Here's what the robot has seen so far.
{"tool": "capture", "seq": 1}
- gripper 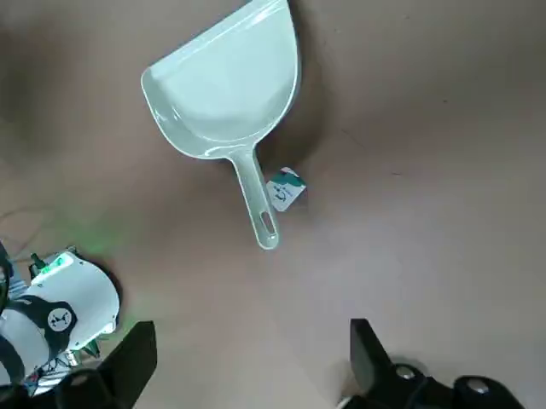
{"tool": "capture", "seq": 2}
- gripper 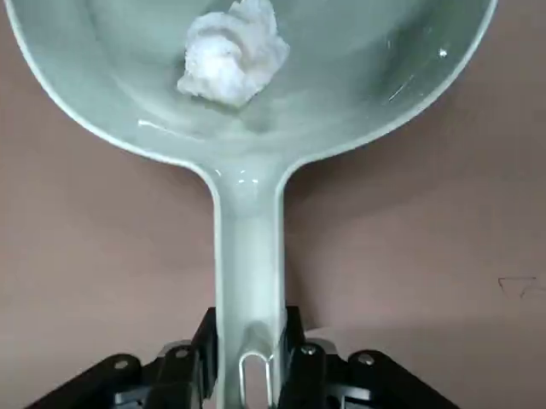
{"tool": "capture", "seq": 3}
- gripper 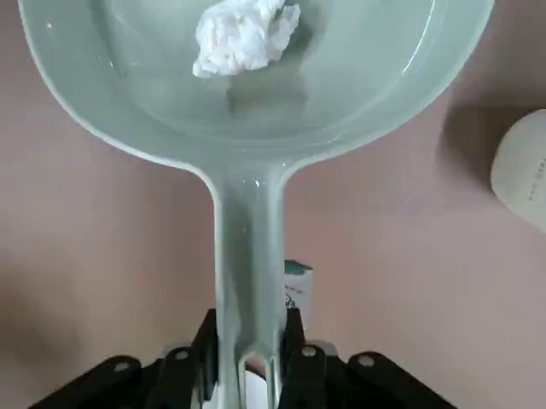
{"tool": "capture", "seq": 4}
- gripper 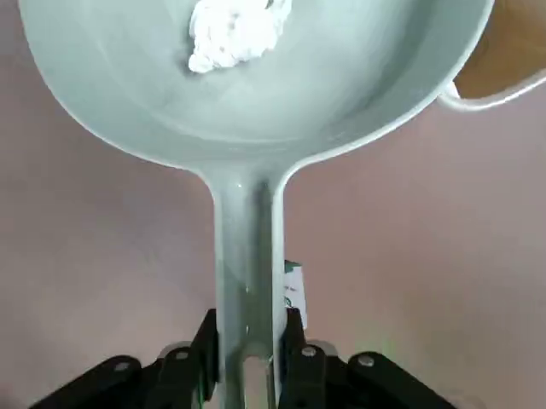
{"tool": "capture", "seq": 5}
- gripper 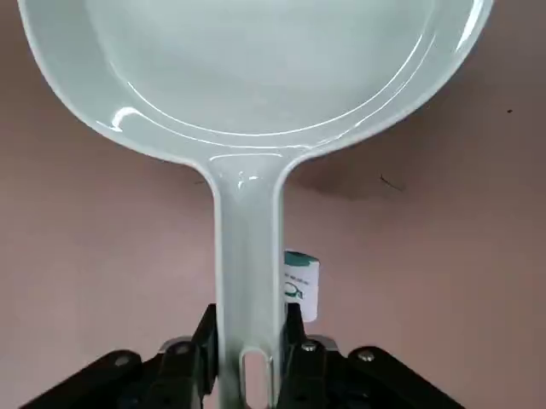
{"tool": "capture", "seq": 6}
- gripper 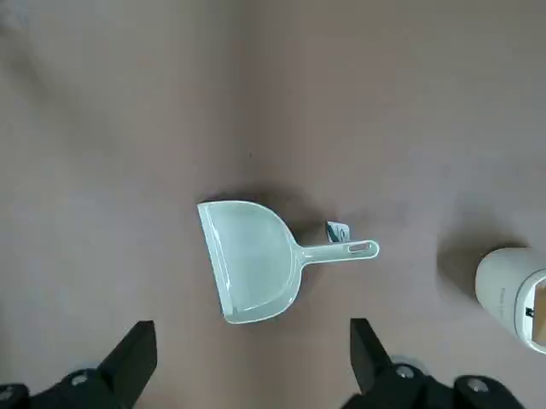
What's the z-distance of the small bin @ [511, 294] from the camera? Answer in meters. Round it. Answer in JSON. {"estimate_m": 0.49}
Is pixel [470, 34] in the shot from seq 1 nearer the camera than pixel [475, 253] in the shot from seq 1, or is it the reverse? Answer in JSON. {"estimate": "pixel [470, 34] in the shot from seq 1"}
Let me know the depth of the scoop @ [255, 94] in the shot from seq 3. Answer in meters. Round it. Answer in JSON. {"estimate_m": 0.20}
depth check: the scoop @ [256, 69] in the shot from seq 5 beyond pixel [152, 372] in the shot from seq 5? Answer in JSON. {"estimate": true}
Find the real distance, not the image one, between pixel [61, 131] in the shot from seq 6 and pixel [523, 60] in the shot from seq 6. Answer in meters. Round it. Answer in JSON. {"estimate_m": 0.80}
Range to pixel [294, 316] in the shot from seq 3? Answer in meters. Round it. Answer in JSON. {"estimate_m": 0.14}
